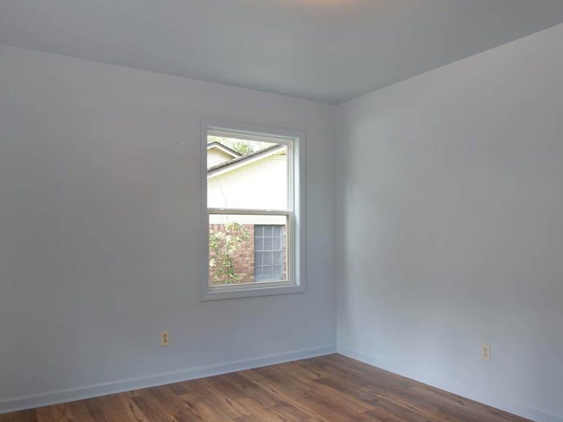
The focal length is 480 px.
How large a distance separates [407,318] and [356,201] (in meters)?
1.21

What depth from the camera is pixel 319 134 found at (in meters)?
4.77

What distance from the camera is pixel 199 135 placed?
4090 millimetres

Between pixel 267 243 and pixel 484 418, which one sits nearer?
pixel 484 418

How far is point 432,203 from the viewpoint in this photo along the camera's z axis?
3777 mm

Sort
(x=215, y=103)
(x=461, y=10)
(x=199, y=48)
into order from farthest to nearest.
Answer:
1. (x=215, y=103)
2. (x=199, y=48)
3. (x=461, y=10)

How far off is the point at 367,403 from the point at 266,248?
1.72 metres

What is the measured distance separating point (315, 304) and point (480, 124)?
7.36 ft

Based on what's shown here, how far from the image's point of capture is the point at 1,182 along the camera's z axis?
131 inches

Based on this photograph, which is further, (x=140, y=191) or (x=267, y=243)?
(x=267, y=243)

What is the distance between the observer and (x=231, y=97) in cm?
425

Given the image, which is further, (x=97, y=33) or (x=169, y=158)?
(x=169, y=158)

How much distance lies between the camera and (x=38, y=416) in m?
3.17

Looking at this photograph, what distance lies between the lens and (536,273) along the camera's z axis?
3030mm

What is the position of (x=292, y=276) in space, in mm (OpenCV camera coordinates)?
(106, 632, 4605)

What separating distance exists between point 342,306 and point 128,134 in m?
2.52

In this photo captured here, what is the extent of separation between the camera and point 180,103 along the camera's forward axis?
13.2ft

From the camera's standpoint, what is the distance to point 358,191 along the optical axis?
454 centimetres

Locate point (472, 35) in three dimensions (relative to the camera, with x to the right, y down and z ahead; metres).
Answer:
(1.24, -1.14, 3.13)

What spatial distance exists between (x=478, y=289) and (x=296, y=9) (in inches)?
88.8

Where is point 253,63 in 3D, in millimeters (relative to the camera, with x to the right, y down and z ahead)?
(-209, -1108, 3671)

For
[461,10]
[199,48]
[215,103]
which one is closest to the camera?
[461,10]

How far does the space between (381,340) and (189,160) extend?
2288 mm
